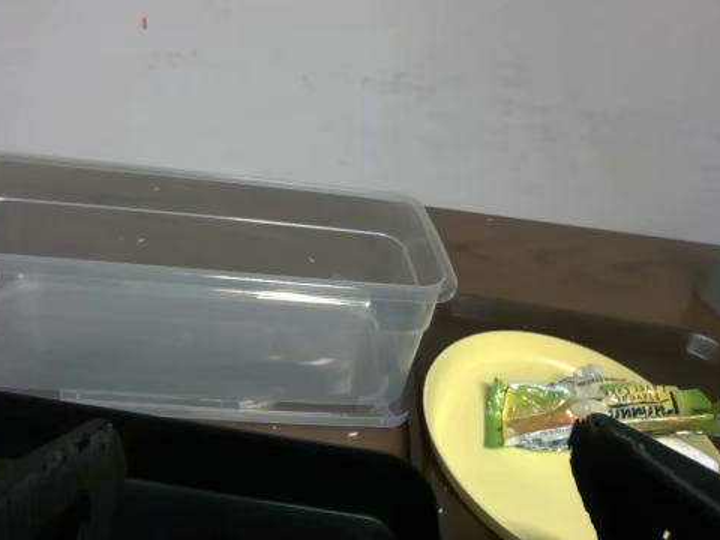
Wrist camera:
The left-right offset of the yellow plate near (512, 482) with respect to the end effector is 9.8 cm to the right.
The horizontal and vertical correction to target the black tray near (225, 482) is 6.0 cm to the left and 13.5 cm down.
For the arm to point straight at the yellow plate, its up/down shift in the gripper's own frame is 16.0 cm down.
